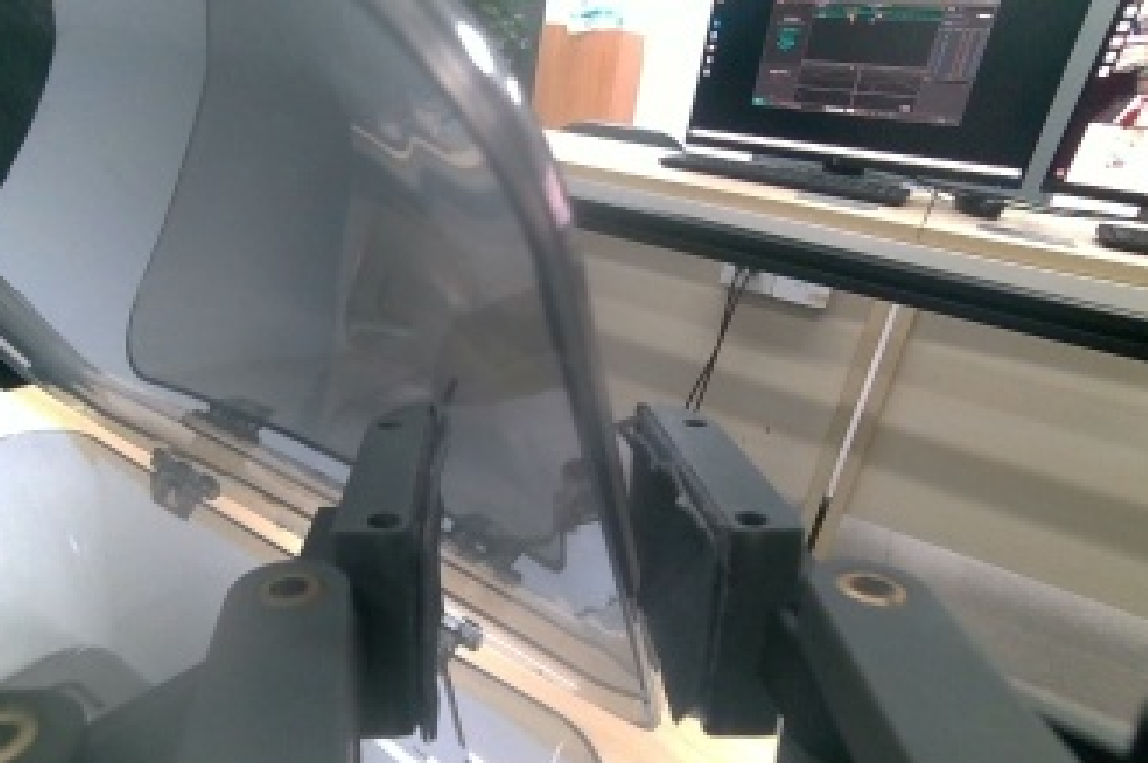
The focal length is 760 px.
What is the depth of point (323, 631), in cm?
6.3
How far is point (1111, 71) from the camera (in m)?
1.159
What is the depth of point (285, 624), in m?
0.064
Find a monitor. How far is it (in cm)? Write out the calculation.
Pixel: (897, 85)
Edges: (705, 51), (1055, 95)
Span in the image = √((1055 - 705)² + (95 - 51)²) = 353 px
Real span ≈ 59.2 cm
Distance = focal length · real span / span in the image = 760 · 59.2 / 353 = 127.5 cm
